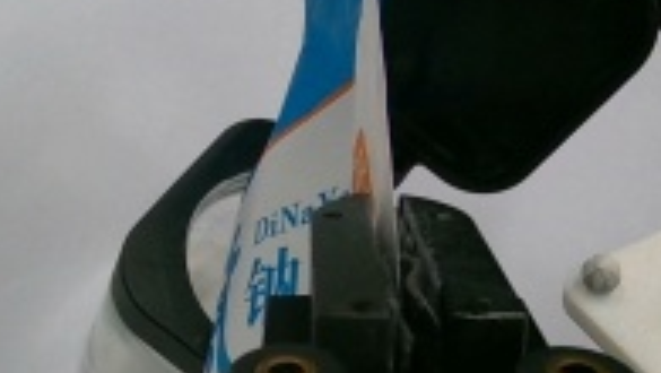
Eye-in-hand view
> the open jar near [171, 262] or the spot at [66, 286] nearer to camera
open jar near [171, 262]
